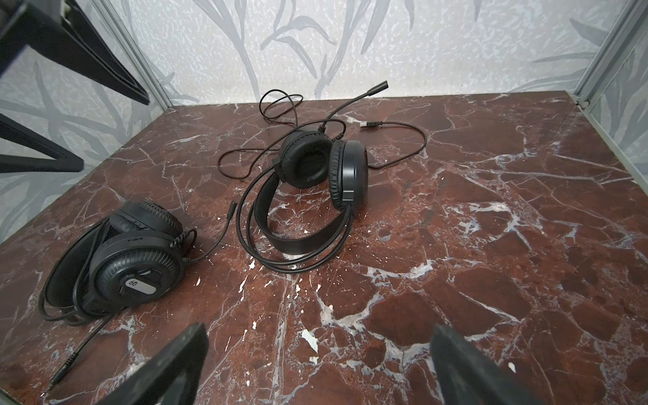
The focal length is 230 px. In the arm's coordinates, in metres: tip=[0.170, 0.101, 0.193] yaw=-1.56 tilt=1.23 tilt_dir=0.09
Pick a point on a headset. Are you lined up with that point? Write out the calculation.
Headset: pixel (127, 260)
Going straight down, the gripper lands at: (352, 391)
Gap right in the image ≈ -0.251 m
Gap up in the image ≈ 0.118 m
Image right, in the arm's axes = (cos(yaw), sin(yaw)) = (cos(-1.56), sin(-1.56)) = (0.011, -1.000)
Image up, in the arm's axes = (-sin(yaw), cos(yaw)) = (1.000, 0.011)
Move = gap right * image right + gap up * image up = -0.251 * (0.011, -1.000) + 0.118 * (1.000, 0.011) = (0.115, 0.252) m
Target = tip + move = (0.170, 0.101) + (0.115, 0.252) = (0.285, 0.353) m
Length of the move = sqrt(0.115^2 + 0.252^2) = 0.277 m
Lined up (within 0.02 m)? 0.277 >= 0.02, so no
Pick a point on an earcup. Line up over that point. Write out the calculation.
Earcup: pixel (338, 145)
Going straight down, the gripper lands at: (352, 391)
Gap right in the image ≈ 0.020 m (measured in the arm's xy plane; from this camera angle, the point appears left of the landing spot)
Gap up in the image ≈ 0.254 m
Image right, in the arm's axes = (cos(yaw), sin(yaw)) = (cos(-1.56), sin(-1.56)) = (0.011, -1.000)
Image up, in the arm's axes = (-sin(yaw), cos(yaw)) = (1.000, 0.011)
Move = gap right * image right + gap up * image up = 0.020 * (0.011, -1.000) + 0.254 * (1.000, 0.011) = (0.254, -0.017) m
Target = tip + move = (0.170, 0.101) + (0.254, -0.017) = (0.424, 0.084) m
Length of the move = sqrt(0.254^2 + (-0.017)^2) = 0.255 m
Lined up before the move (within 0.02 m)? 0.255 >= 0.02, so no
